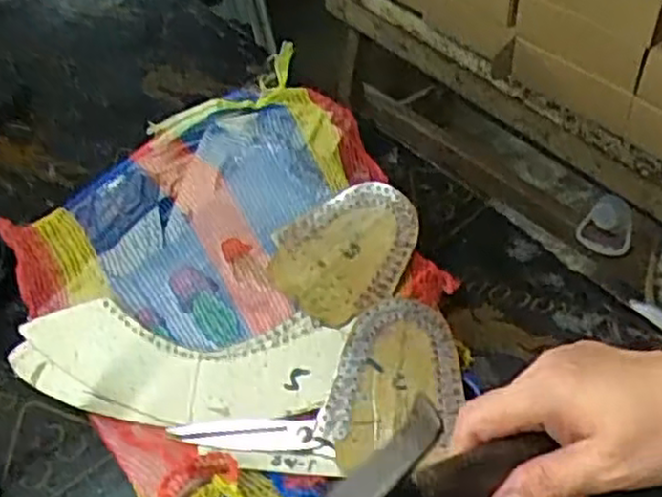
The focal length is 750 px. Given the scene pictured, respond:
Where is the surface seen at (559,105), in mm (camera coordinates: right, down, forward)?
(337, -211, 1106)

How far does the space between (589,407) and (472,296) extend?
0.698ft

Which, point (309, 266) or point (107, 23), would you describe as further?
point (107, 23)

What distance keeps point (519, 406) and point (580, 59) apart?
80.7cm

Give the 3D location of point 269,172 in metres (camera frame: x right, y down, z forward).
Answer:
(-0.044, -0.054, 0.538)

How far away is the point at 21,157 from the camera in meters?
0.683

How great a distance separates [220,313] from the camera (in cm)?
49.0

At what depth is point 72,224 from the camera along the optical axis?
1.887ft

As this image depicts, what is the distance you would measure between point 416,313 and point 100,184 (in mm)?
281

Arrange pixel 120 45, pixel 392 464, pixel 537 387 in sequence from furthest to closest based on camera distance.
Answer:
1. pixel 120 45
2. pixel 537 387
3. pixel 392 464

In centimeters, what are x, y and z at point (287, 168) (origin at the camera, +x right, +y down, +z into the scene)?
(-3.1, -5.7, 53.9)

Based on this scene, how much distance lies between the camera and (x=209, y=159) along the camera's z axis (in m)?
0.560

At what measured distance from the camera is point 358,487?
0.956 ft

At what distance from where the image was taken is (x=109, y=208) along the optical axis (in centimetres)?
57.0

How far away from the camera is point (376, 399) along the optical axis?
45.4cm

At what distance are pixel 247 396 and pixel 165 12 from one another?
0.523m

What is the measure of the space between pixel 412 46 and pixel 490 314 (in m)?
0.994

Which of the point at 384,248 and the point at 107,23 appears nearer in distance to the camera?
the point at 384,248

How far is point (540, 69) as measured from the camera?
1.104m

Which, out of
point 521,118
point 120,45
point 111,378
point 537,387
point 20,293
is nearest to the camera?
point 537,387

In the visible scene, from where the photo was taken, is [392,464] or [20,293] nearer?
[392,464]

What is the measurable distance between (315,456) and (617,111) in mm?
760

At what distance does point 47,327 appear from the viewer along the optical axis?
1.650 ft
